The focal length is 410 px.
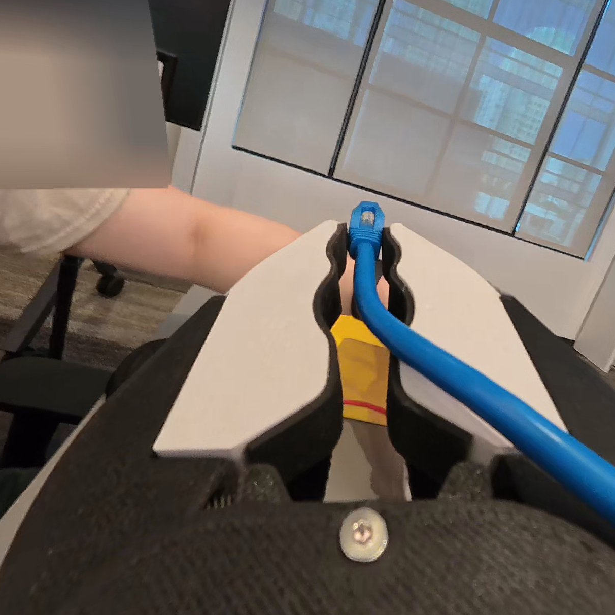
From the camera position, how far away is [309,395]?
76mm

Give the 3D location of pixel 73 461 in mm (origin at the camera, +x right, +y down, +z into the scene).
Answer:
(-34, 22, 73)

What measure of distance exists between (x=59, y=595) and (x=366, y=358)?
396mm

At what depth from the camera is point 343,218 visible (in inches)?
117.11

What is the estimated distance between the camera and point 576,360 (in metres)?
0.073

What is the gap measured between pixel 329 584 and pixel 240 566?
0.011 meters

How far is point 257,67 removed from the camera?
2.627 meters

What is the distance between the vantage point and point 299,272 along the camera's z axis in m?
0.105

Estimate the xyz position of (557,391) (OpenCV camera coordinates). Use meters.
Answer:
(0.045, 0.015, 0.069)

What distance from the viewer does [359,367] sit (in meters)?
0.449

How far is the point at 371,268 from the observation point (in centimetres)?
11.3

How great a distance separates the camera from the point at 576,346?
10.863ft

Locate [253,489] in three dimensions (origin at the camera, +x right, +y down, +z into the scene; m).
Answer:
(-0.007, 0.025, 0.064)

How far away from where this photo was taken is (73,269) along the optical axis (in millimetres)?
980
